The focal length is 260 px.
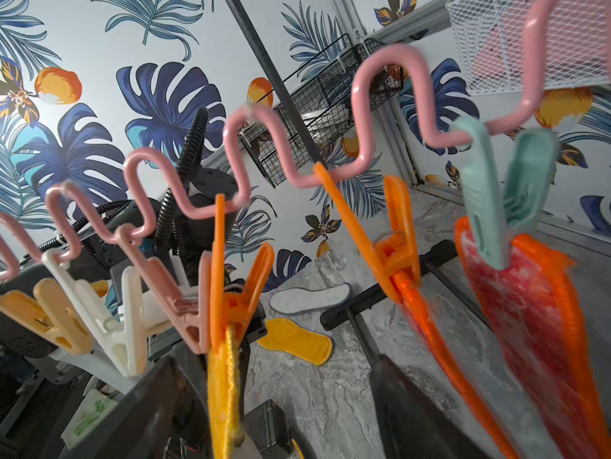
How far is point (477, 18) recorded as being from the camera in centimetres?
29.8

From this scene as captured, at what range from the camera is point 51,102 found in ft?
1.57

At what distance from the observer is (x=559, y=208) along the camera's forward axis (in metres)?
0.53

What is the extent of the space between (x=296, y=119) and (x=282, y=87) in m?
0.05

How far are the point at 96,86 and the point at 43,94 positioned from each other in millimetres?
104

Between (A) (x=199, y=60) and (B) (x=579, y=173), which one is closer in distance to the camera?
(B) (x=579, y=173)

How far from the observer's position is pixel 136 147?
562mm

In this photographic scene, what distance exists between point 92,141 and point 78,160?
0.176 ft

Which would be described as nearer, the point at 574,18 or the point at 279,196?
the point at 574,18

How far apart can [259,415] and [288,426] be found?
2.20 inches

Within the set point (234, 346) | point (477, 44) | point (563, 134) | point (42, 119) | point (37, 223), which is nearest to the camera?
point (234, 346)

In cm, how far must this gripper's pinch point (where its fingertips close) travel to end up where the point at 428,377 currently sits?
41.8

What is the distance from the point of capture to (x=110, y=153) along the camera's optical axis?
547 mm

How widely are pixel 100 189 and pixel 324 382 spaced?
2.112 ft

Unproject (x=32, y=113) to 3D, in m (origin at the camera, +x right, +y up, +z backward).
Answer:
(-0.582, 0.230, -0.474)

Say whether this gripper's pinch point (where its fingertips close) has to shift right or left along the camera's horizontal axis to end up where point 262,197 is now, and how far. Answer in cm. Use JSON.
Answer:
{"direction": "left", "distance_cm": 11.6}

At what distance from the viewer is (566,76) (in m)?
0.26

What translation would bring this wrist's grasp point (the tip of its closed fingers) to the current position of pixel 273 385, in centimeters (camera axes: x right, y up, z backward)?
(-5.9, -25.6, -44.5)

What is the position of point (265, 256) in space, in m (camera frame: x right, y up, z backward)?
(-0.023, -0.014, -0.141)

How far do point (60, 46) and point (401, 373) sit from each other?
2.474 ft

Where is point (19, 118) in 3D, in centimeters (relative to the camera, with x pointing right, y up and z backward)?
(-60.7, 21.9, -46.9)

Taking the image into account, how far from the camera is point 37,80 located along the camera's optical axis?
1.512 ft

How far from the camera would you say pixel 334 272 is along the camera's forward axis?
0.70m

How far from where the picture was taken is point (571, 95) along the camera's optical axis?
40.6cm

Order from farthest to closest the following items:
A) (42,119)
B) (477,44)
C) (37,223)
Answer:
(37,223) > (42,119) > (477,44)

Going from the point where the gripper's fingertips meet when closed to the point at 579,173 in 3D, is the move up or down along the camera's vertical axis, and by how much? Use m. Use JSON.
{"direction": "up", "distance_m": 0.133}

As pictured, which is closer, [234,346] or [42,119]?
[234,346]
